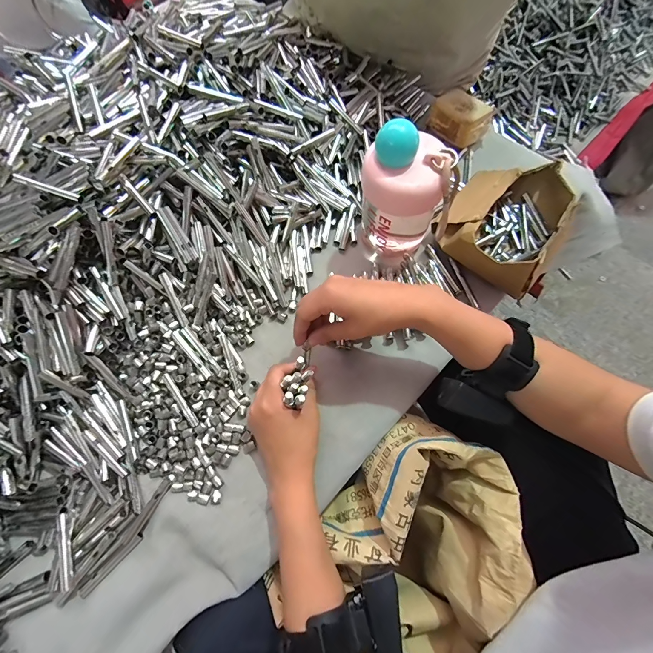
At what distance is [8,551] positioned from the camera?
0.332 m

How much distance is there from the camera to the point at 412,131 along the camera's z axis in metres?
0.317

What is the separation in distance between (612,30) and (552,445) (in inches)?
45.34

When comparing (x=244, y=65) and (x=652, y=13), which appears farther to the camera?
(x=652, y=13)

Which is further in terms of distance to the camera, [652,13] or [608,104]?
[652,13]

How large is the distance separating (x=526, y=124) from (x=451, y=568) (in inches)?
36.13

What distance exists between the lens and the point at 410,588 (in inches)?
16.78

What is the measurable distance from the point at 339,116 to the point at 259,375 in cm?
39.6

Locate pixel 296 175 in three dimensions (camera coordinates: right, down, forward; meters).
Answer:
(-0.041, -0.209, 0.450)

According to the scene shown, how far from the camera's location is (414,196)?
330 millimetres

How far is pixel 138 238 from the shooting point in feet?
1.209

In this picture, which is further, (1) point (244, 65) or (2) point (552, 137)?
(2) point (552, 137)

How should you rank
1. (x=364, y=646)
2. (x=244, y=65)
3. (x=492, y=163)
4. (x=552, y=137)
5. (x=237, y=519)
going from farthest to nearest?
(x=552, y=137) → (x=492, y=163) → (x=244, y=65) → (x=237, y=519) → (x=364, y=646)

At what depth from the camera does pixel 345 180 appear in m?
0.472

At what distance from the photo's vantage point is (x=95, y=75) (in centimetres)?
40.1

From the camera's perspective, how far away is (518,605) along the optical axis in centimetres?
32.3

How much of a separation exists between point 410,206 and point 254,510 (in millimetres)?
354

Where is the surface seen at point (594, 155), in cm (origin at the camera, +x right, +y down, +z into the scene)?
(66.2, -42.3, 80.6)

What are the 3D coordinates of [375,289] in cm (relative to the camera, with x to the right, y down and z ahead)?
(4.5, -3.4, 29.5)

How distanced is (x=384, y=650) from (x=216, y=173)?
50.4cm

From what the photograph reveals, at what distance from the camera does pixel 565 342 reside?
110.6 cm

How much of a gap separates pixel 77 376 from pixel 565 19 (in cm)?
119.7

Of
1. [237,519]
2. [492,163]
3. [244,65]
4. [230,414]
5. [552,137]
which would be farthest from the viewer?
[552,137]
